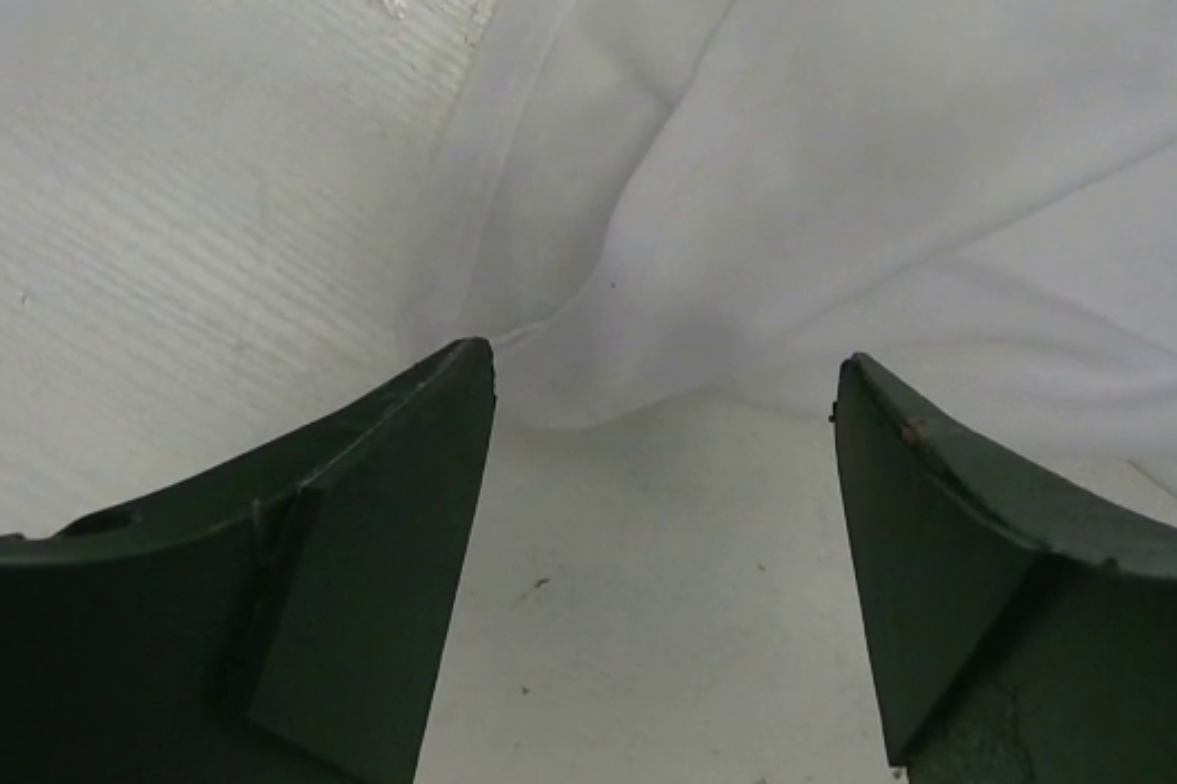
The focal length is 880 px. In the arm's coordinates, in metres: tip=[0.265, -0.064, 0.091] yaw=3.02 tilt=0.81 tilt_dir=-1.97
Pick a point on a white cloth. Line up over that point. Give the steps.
White cloth: pixel (974, 59)
Going straight down, the gripper lands at: (591, 298)
Error right in the picture ≈ 0.103 m
Error up in the picture ≈ 0.063 m
Picture right, in the arm's axes = (cos(yaw), sin(yaw)) = (cos(3.02), sin(3.02)) = (-0.993, 0.121)
Picture up, in the arm's axes = (-sin(yaw), cos(yaw)) = (-0.121, -0.993)
Move = error right * picture right + error up * picture up = 0.103 * (-0.993, 0.121) + 0.063 * (-0.121, -0.993) = (-0.110, -0.050) m
Goal = tip + move = (0.265, -0.064) + (-0.110, -0.050) = (0.155, -0.114) m
Distance to move = sqrt((-0.110)^2 + (-0.050)^2) = 0.121 m
Lined up before the move (within 0.02 m)? 0.121 >= 0.02, so no
